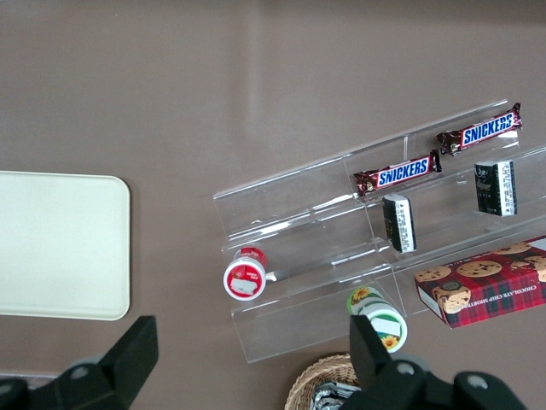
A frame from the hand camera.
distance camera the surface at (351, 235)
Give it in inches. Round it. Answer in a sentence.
I'd say 23 inches.
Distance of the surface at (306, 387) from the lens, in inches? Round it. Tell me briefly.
24 inches.
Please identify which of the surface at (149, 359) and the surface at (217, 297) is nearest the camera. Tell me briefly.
The surface at (149, 359).
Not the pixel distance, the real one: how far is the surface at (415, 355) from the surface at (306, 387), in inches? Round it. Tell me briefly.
About 8 inches.
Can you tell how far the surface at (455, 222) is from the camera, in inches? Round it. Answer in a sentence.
It's roughly 23 inches from the lens.
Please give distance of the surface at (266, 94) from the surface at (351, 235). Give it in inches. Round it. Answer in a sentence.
I get 11 inches.
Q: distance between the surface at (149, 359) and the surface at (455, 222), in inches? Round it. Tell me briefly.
Around 22 inches, point to point.
